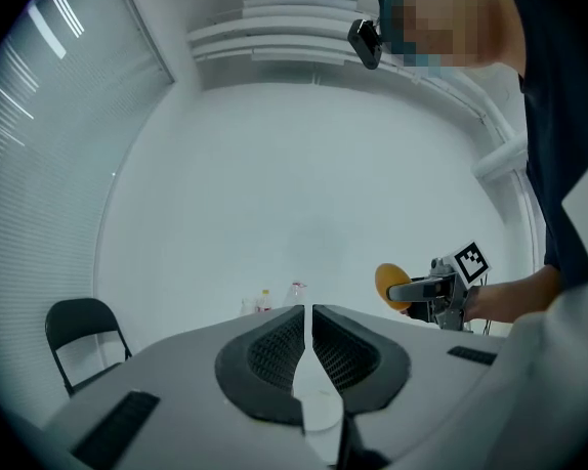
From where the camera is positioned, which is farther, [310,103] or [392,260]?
[310,103]

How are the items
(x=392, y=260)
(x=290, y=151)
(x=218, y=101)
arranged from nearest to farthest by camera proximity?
(x=392, y=260) < (x=290, y=151) < (x=218, y=101)

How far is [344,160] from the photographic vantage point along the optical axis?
0.89 metres

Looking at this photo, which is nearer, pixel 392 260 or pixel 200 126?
pixel 392 260

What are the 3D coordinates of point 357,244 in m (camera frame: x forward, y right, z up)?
(0.786, 0.337, -0.051)

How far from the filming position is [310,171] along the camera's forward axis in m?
0.88

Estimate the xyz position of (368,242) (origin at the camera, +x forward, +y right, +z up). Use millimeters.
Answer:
(786, 404, -41)

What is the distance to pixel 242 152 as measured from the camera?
0.93m

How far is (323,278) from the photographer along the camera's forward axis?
757 mm

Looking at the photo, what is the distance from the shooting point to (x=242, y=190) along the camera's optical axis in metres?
0.87

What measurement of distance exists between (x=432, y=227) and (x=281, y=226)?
3.196 ft

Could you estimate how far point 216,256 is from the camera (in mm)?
797

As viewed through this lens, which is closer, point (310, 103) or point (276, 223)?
point (276, 223)

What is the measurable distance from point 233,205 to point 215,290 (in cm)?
47.5

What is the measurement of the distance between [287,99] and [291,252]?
122.6 centimetres

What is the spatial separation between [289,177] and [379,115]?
3.294 ft

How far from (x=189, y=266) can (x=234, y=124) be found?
3.396ft

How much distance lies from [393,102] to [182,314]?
2368 mm

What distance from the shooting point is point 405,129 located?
3.116 ft

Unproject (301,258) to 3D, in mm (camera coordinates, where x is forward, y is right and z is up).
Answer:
(779, 38, -120)

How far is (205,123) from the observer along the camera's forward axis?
1.00 m

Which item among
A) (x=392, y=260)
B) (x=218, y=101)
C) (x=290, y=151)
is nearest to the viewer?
(x=392, y=260)

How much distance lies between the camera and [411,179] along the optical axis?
0.86m
